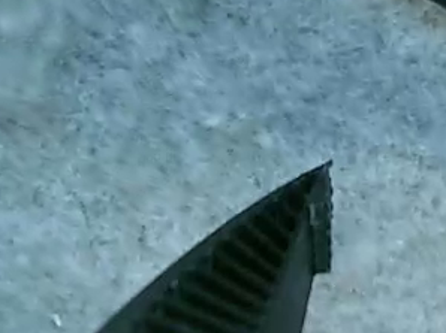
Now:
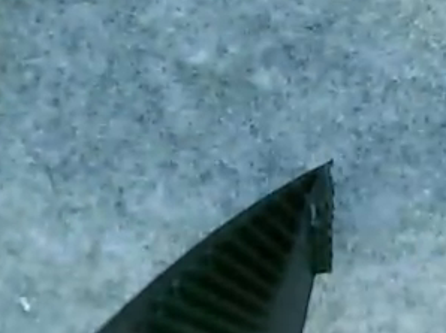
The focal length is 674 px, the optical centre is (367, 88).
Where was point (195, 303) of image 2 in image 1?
on the gripper
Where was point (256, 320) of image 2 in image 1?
on the gripper
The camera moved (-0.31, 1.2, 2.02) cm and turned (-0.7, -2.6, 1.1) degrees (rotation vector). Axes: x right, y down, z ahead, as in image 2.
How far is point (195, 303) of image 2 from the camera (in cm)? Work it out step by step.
In image 1: it moves with the camera, so can't triangulate
Depth by eye ≈ 9.5 cm
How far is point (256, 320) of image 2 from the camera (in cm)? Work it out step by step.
In image 1: it moves with the camera, so can't triangulate
Depth by eye ≈ 9.6 cm
